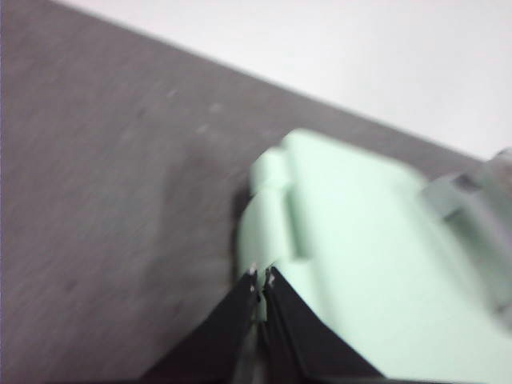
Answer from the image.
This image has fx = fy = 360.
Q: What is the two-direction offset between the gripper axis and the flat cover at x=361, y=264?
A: 6.3cm to the right, then 5.5cm down
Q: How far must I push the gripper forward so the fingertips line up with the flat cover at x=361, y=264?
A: 10.0cm
